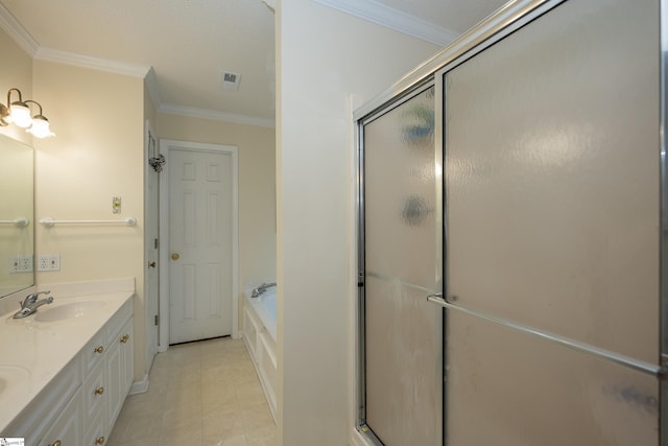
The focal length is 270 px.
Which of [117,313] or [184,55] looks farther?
[184,55]

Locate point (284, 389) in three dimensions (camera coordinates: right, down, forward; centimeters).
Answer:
(-25, 83, 133)

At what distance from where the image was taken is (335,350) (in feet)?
4.81

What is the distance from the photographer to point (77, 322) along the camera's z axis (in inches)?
56.4

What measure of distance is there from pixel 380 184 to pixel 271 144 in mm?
2232

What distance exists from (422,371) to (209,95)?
284 cm

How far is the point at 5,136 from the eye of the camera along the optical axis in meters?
1.58

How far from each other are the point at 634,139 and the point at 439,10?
4.98 feet

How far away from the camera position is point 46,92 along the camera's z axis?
6.18 feet

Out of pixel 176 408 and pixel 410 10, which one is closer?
pixel 410 10

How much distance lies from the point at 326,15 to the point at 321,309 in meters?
1.58

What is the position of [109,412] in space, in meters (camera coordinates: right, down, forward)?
(-1.29, 1.08, 1.54)

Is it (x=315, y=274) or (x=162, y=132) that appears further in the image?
(x=162, y=132)

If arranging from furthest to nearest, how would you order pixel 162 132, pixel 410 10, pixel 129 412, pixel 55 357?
pixel 162 132
pixel 129 412
pixel 410 10
pixel 55 357

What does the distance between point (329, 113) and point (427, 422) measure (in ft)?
4.91

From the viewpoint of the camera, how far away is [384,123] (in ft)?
4.40

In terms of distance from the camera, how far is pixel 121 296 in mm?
1952

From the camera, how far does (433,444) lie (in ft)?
3.44

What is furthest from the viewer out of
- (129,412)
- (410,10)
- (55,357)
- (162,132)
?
(162,132)

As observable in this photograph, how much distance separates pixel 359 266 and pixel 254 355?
1.67 m

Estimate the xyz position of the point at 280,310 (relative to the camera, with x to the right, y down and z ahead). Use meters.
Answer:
(-0.27, 0.44, 1.35)

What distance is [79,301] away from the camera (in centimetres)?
181

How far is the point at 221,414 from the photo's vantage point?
1894 mm
